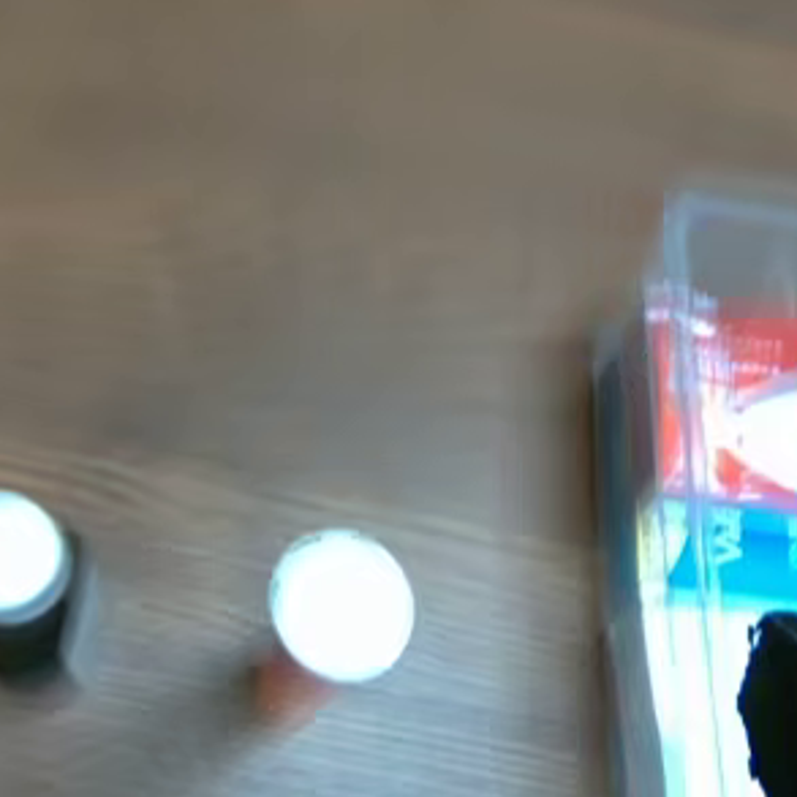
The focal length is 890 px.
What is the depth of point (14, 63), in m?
0.468
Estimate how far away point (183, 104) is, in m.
0.468
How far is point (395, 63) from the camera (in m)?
0.503
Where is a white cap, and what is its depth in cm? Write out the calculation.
Position in the image: (344, 591)
Opposite edges: (341, 531), (341, 681)
Size in the image = 681 − 531 = 150 px
True size ≈ 3.5 cm
Distance from the camera = focal length × true size / size in the image = 890 × 3.5 / 150 = 20.8 cm
